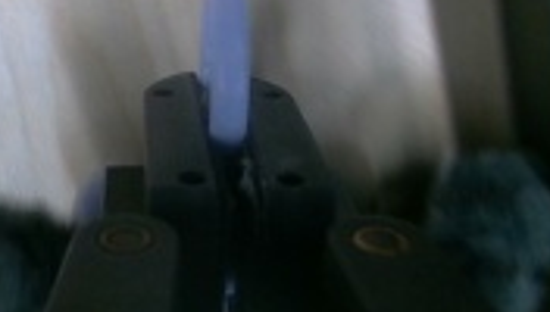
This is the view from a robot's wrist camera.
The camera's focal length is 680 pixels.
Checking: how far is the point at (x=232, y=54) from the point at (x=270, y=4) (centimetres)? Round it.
Roughly 3 cm

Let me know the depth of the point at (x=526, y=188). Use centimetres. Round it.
Roughly 10 cm

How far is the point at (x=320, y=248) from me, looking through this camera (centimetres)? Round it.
Roughly 8 cm

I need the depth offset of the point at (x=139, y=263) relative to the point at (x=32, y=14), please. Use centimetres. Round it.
Roughly -4 cm

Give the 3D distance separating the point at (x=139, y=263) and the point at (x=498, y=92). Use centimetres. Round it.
Roughly 7 cm

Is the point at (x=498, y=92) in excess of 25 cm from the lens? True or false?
False

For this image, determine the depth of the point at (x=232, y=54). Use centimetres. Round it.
Roughly 8 cm

